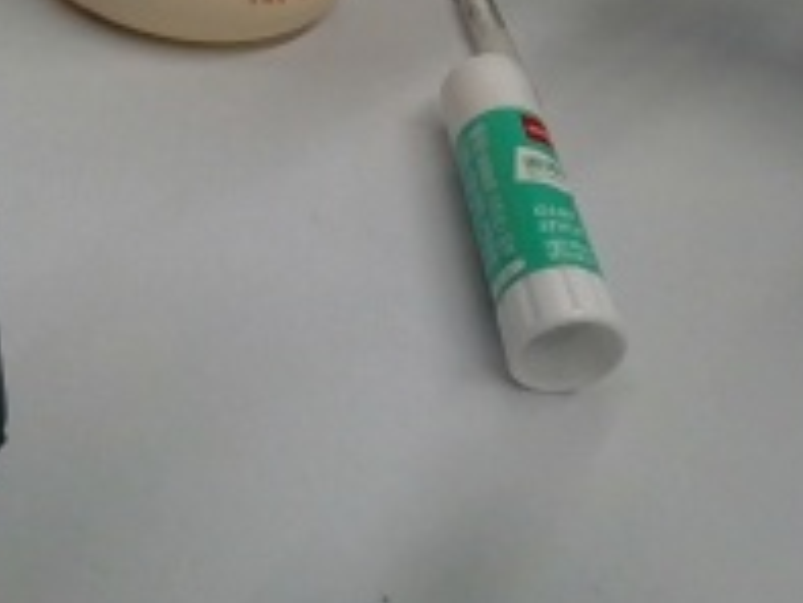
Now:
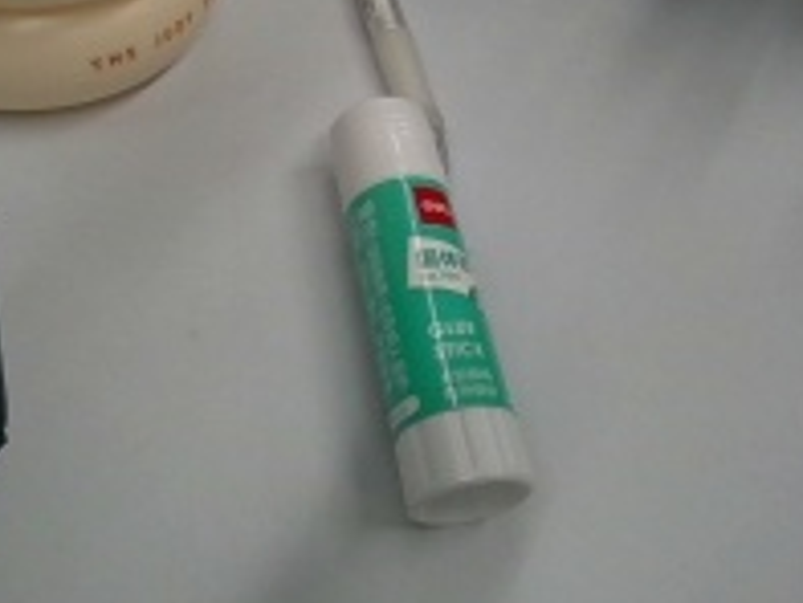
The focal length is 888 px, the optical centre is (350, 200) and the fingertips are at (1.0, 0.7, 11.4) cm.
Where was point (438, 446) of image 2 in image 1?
[542, 293]
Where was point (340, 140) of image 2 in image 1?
[452, 89]
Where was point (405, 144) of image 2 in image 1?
[511, 86]
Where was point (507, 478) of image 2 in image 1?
[606, 323]
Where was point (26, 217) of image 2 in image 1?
[175, 122]
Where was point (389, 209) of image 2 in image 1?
[499, 127]
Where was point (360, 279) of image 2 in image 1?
[468, 189]
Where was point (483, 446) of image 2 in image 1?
[583, 294]
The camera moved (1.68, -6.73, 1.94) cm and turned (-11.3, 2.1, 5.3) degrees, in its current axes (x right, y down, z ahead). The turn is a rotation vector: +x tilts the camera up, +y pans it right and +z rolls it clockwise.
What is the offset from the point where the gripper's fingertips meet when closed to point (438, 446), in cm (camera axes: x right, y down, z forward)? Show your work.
Same point in image 1: (542, 293)
Lens distortion: small
With the camera's turn undone = (542, 293) rotated by (11.3, -2.1, -5.3) degrees = (508, 101)
Disparity in y = 101 - 446 = -345 px
Pixels from centre = 101 - 200 = -99 px
Depth = (focal length × move down - pixels from centre × move ahead) / disparity = (888 × (-6.73) - (-99) × 1.94) / (-345) = (-5976.24 - (-192.06)) / (-345) = -5784.18 / (-345) = 16.8 cm
Right of the camera = (x - centre x) × depth / focal length = (438 - 350) × 16.8 / 888 = 1.7 cm
Down from the camera = (y - centre y) × depth / focal length = (446 - 200) × 16.8 / 888 = 4.7 cm
From the fingertips = (right, down, depth) - fingertips = (1.7, 4.7, 16.8) - (1.0, 0.7, 11.4) = (0.7, 4.0, 5.4) cm
Between the fingers? no
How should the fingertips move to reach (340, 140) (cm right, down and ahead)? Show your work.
Same point in image 1: (452, 89)
Lens distortion: small
With the camera's turn undone = (452, 89) rotated by (11.3, -2.1, -5.3) degrees = (404, -103)
Disparity in y = -103 - 140 = -243 px
Pixels from centre = -103 - 200 = -303 px
Depth = (focal length × move down - pixels from centre × move ahead) / disparity = (888 × (-6.73) - (-303) × 1.94) / (-243) = (-5976.24 - (-587.82)) / (-243) = -5388.42 / (-243) = 22.2 cm
Right of the camera = (x - centre x) × depth / focal length = (340 - 350) × 22.2 / 888 = -0.2 cm
Down from the camera = (y - centre y) × depth / focal length = (140 - 200) × 22.2 / 888 = -1.5 cm
From the fingertips = (right, down, depth) - fingertips = (-0.2, -1.5, 22.2) - (1.0, 0.7, 11.4) = (-1.2, -2.2, 10.8) cm
Between the fingers? no
